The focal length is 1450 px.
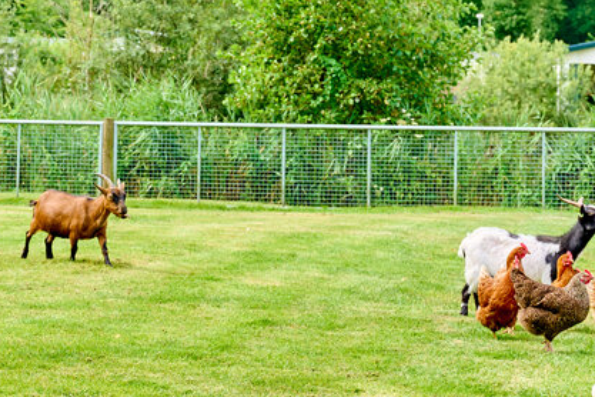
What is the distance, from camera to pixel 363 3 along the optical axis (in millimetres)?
27737

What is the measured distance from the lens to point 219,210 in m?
23.4

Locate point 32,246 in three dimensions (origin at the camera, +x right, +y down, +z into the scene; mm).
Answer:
(-2857, 511, 15471)

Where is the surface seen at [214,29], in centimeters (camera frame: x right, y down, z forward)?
(-183, -371, 3210)

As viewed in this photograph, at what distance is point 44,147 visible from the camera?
2512 cm

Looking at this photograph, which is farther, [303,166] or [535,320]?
[303,166]

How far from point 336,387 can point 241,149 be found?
16.9 m

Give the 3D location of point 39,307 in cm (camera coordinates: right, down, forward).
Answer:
(-194, 82, 1079)

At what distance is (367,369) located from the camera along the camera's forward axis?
8919 millimetres

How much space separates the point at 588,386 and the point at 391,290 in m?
4.40

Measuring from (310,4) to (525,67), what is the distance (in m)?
6.21

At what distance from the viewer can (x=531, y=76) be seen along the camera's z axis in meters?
31.6

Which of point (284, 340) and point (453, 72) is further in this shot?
point (453, 72)

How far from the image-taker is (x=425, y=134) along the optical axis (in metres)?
25.0

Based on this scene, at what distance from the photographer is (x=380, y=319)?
11.0m

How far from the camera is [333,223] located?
67.7ft

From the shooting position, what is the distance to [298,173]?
82.1 ft

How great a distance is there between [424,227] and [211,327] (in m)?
10.1

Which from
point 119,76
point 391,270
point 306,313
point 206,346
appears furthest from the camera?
point 119,76

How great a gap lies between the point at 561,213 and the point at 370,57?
5.67m

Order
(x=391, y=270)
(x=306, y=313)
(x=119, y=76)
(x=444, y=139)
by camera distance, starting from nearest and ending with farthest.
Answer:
(x=306, y=313), (x=391, y=270), (x=444, y=139), (x=119, y=76)

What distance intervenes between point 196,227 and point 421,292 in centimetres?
659
